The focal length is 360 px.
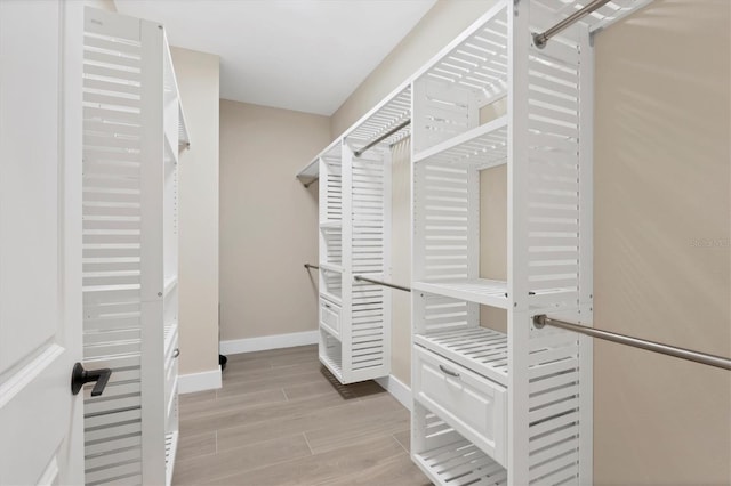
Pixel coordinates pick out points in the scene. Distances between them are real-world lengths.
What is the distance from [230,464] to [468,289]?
1.52 metres

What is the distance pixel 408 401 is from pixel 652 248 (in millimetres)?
1811

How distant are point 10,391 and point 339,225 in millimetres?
2256

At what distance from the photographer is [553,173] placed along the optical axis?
1.24 meters

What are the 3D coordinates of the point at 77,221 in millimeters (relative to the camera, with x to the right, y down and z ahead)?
(-592, -43, 734)

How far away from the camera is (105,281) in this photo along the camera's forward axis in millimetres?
1214

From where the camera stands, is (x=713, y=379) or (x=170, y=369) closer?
(x=713, y=379)

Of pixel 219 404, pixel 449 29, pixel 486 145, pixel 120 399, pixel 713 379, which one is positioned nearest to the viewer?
pixel 713 379

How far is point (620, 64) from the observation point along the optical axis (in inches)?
47.7

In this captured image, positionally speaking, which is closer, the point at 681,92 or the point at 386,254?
the point at 681,92

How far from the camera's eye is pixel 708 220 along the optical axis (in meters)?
0.99

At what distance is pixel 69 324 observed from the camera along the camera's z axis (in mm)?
696

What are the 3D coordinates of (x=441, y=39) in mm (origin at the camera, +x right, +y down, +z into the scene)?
(453, -1217, 2135)

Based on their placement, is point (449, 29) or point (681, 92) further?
point (449, 29)

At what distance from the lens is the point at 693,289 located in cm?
103

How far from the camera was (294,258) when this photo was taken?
399cm

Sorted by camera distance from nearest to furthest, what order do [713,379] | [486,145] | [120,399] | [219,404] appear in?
1. [713,379]
2. [120,399]
3. [486,145]
4. [219,404]

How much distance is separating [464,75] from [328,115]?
271 cm

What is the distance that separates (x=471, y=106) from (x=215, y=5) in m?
1.72

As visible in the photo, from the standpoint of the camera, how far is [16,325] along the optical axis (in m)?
0.50

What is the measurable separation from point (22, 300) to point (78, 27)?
1.85ft

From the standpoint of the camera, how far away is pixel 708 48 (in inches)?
39.2

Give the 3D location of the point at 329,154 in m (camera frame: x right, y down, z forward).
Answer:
(-0.29, -0.72, 2.92)
